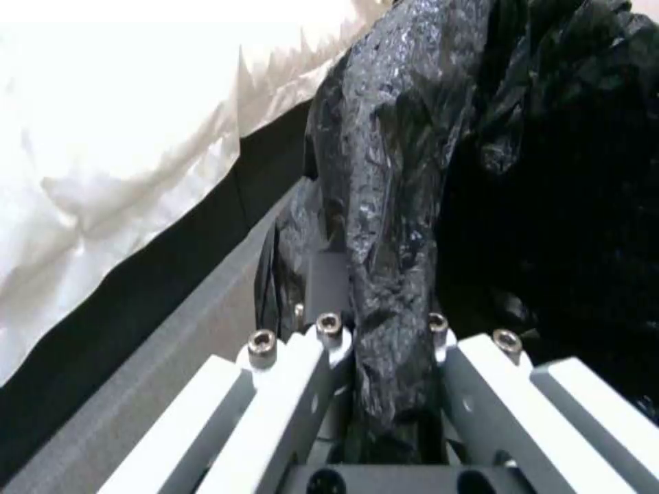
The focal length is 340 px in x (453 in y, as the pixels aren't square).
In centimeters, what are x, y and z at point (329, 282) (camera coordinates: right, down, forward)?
(0.0, 0.9, 11.4)

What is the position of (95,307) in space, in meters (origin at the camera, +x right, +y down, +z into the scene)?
(-0.241, 0.048, 0.345)

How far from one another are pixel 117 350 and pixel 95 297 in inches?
2.23

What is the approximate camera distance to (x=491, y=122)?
16.5cm

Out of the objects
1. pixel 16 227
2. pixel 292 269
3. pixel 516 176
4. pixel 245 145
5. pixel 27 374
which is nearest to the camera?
pixel 292 269

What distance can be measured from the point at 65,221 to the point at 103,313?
0.10 m

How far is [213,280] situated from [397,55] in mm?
432

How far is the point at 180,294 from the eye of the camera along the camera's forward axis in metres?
0.45

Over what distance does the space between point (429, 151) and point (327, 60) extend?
61.7cm

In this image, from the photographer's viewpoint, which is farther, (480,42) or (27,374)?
(27,374)

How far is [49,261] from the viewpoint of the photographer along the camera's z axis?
0.28 meters

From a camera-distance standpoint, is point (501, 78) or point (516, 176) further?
point (516, 176)

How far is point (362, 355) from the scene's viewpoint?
0.300 ft

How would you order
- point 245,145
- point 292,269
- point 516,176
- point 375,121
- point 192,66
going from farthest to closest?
point 245,145 → point 192,66 → point 516,176 → point 292,269 → point 375,121

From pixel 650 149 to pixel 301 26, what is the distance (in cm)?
50.7

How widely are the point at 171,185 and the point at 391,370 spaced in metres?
0.35

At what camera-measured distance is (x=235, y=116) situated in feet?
1.40

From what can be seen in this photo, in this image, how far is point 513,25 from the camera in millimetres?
145

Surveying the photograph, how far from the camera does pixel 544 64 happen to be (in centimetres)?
16.3

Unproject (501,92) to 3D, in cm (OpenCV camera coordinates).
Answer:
(8.4, -5.6, 16.0)

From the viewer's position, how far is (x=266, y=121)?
534 millimetres

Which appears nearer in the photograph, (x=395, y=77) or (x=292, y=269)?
(x=395, y=77)

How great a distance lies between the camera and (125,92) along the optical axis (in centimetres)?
30.6
